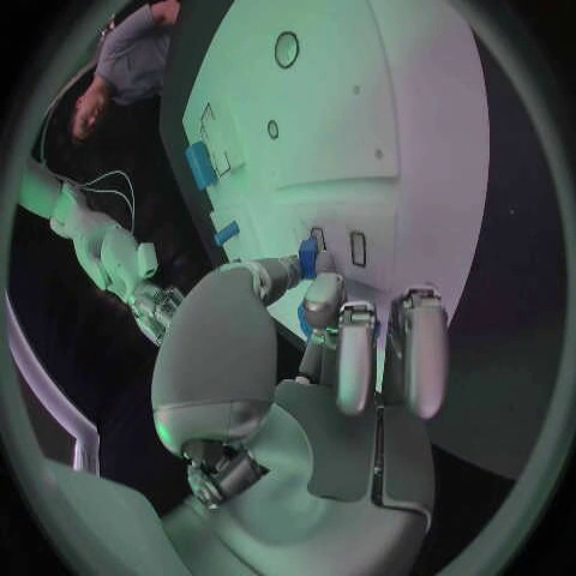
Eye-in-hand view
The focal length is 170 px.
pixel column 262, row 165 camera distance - 139 millimeters
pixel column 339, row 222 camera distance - 115 millimeters
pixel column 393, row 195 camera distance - 82 millimeters
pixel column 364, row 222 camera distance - 101 millimeters
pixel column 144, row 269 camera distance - 224 millimeters
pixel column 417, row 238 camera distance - 83 millimeters
